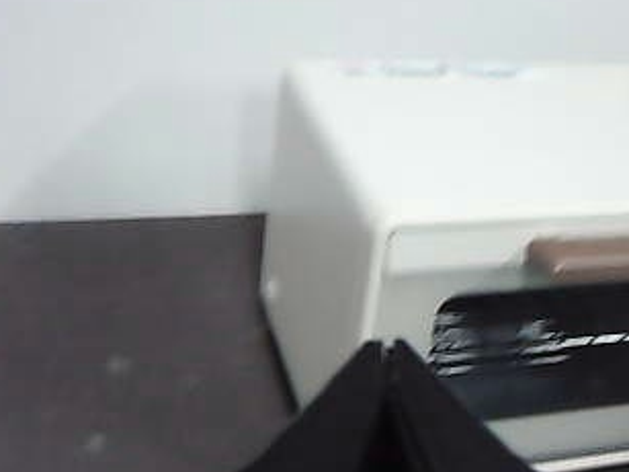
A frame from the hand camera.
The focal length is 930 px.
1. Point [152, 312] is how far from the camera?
27.7 inches
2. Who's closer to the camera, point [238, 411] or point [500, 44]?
Point [238, 411]
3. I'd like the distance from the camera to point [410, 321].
18.4 inches
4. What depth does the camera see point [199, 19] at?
29.8 inches
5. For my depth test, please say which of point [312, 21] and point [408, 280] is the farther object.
Point [312, 21]
